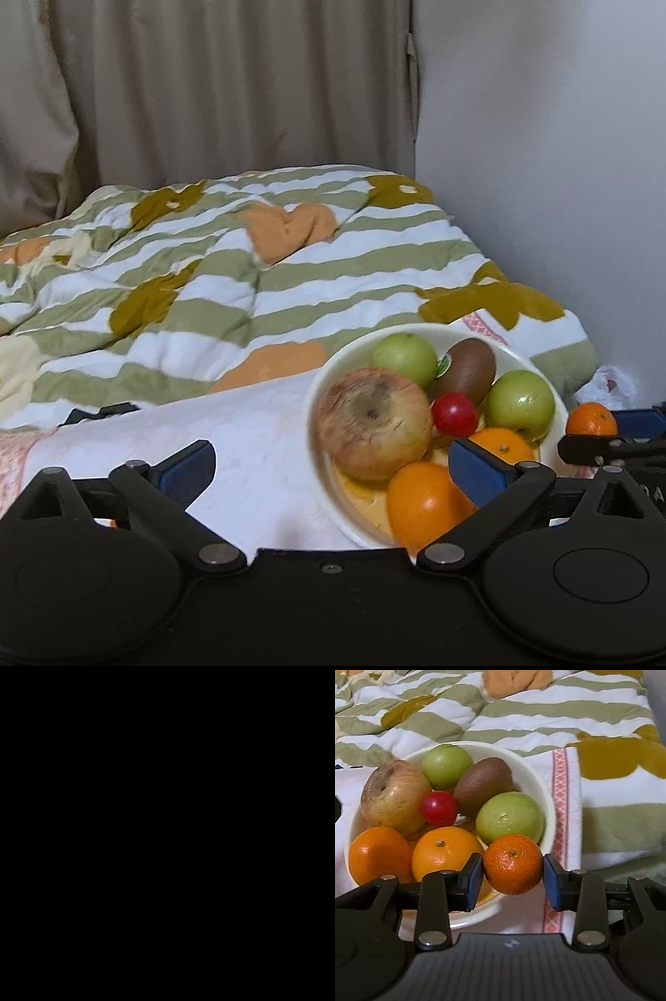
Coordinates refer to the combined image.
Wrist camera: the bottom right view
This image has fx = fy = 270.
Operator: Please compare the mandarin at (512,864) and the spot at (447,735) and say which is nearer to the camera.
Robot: The mandarin at (512,864)
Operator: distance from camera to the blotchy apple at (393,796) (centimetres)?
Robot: Approximately 21.7 cm
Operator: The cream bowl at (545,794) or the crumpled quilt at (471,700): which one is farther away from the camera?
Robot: The crumpled quilt
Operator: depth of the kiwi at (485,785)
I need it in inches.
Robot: Approximately 9.2 in
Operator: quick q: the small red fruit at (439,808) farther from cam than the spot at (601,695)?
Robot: No
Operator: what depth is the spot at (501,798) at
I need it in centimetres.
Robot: Approximately 21.8 cm
